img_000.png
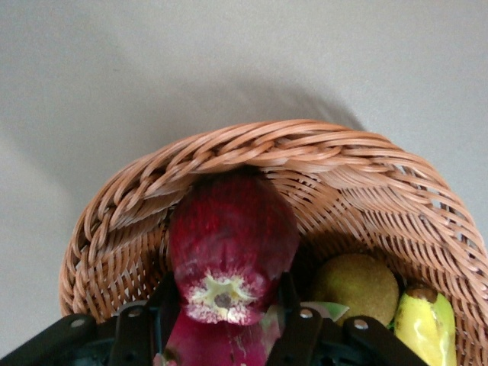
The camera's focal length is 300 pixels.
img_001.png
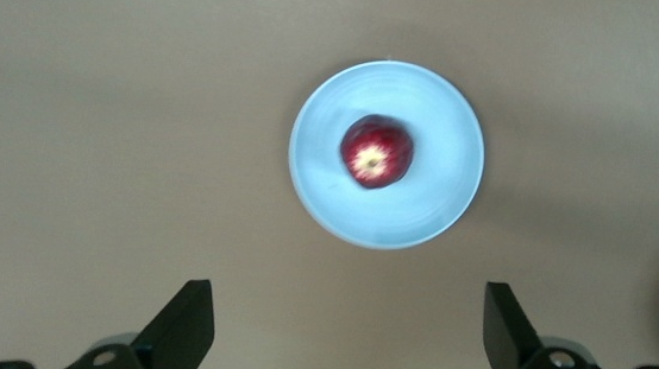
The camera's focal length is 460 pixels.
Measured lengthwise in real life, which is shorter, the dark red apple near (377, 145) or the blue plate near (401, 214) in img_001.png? the dark red apple
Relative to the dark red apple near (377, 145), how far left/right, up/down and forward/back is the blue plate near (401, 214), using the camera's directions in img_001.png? right 26 millimetres / down 77 millimetres / forward 86 millimetres
